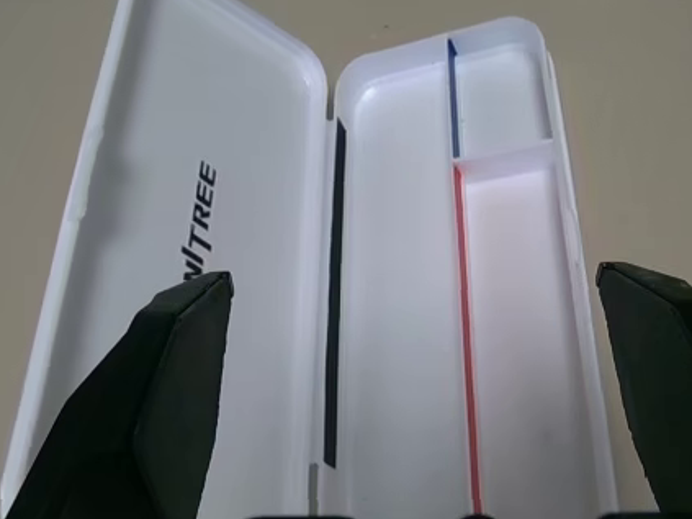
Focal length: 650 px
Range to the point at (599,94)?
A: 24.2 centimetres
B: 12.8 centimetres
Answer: A
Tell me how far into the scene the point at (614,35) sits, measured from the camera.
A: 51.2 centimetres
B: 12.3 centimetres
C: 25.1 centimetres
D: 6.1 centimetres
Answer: C
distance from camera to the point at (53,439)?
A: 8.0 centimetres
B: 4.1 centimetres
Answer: A
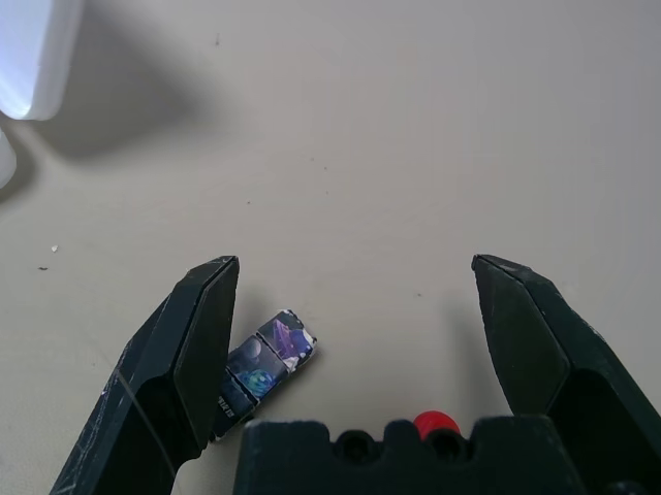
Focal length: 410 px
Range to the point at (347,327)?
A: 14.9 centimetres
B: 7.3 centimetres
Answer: A
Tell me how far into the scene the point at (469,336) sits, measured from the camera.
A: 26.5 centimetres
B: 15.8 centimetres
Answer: B
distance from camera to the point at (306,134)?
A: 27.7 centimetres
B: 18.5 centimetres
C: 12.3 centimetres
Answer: B
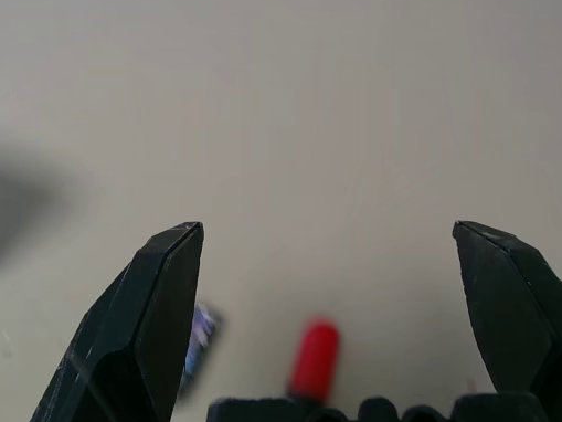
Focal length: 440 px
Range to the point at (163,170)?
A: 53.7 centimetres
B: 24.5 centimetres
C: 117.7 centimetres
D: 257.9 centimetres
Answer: B
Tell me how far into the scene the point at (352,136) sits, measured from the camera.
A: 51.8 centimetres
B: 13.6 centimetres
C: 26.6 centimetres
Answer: C
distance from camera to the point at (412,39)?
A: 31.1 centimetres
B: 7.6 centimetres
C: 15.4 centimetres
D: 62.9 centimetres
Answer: A
